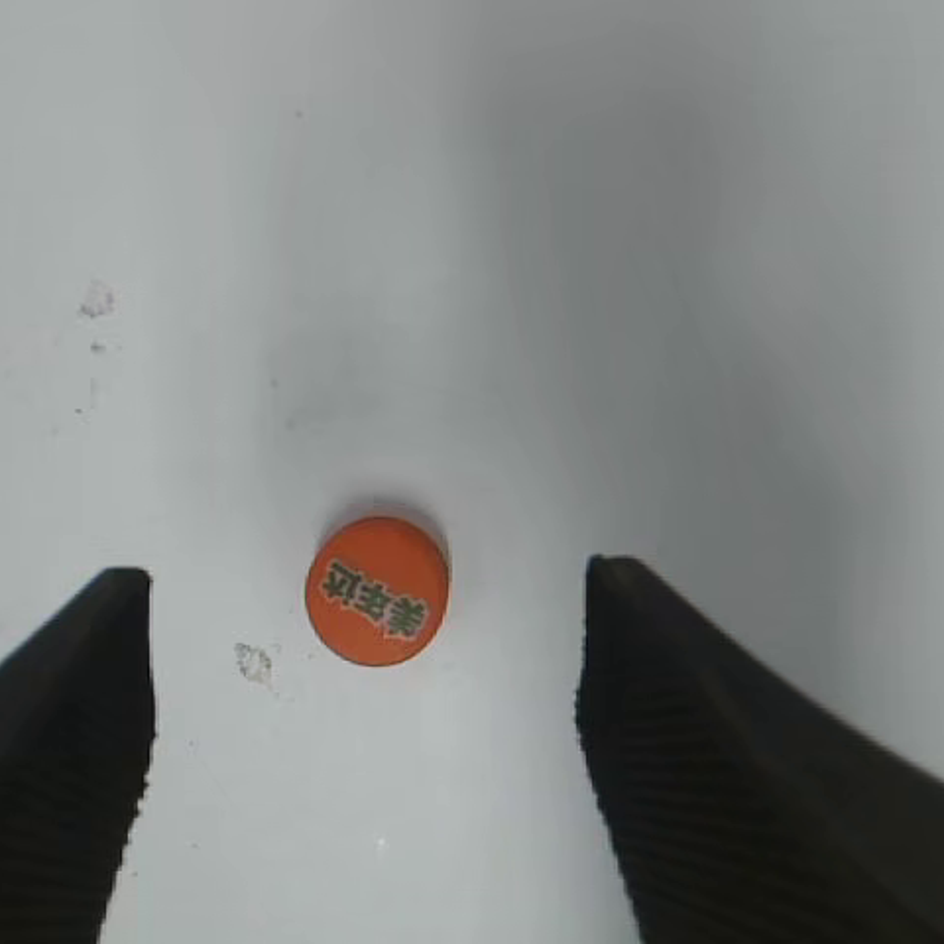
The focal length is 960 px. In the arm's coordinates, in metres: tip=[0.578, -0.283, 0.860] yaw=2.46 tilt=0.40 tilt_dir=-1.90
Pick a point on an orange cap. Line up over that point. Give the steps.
Orange cap: pixel (376, 594)
Where the gripper would land: (410, 548)
Offset right in the image ≈ -0.007 m
Offset up in the image ≈ -0.009 m
Image right, in the arm's axes = (cos(yaw), sin(yaw)) = (cos(2.46), sin(2.46)) = (-0.777, 0.630)
Image up, in the arm's axes = (-sin(yaw), cos(yaw)) = (-0.630, -0.777)
Move = offset right · image right + offset up · image up = -0.007 · (-0.777, 0.630) + (-0.009) · (-0.630, -0.777) = (0.011, 0.003) m
Goal = tip + move = (0.578, -0.283) + (0.011, 0.003) = (0.589, -0.280) m
Distance to move = √(0.011² + 0.003²) = 0.011 m
Lined up to begin with (within 0.02 m)? 0.011 < 0.02, so yes
